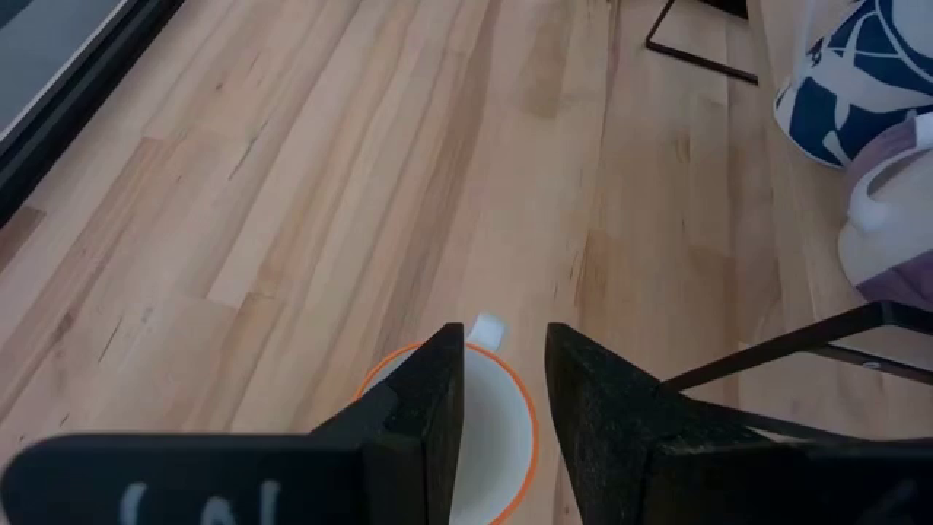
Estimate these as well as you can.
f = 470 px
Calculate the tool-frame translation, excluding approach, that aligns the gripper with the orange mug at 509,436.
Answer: To center the orange mug at 509,436 on the tool axis, the gripper moves 7mm to the right and 90mm down.
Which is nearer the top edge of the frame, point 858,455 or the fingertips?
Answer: The fingertips are nearer the top of the frame than point 858,455.
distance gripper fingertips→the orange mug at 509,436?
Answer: Measured at the fingertips, my distance to the orange mug at 509,436 is 120mm.
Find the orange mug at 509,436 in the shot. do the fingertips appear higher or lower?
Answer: In the shot, the fingertips appear higher than the orange mug at 509,436.
